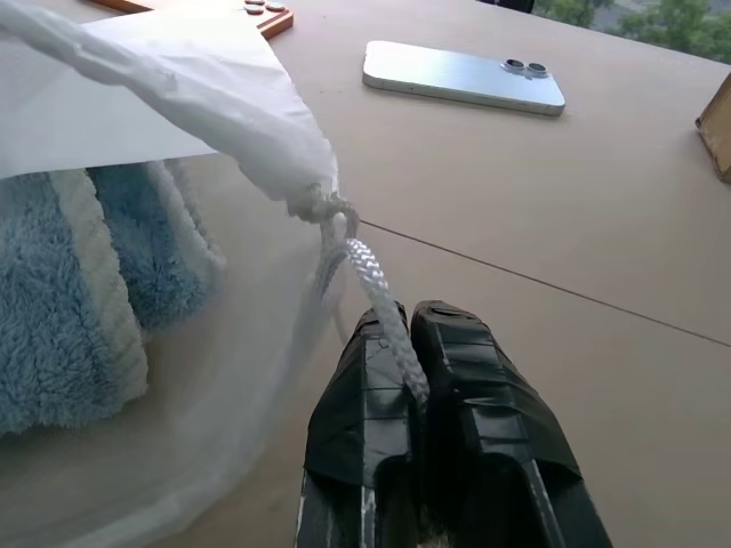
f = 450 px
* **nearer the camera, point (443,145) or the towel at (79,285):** towel at (79,285)
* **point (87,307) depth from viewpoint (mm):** 113
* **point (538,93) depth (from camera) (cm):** 36.6
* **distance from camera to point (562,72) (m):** 0.429
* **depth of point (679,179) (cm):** 31.3
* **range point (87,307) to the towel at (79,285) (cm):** 0.6
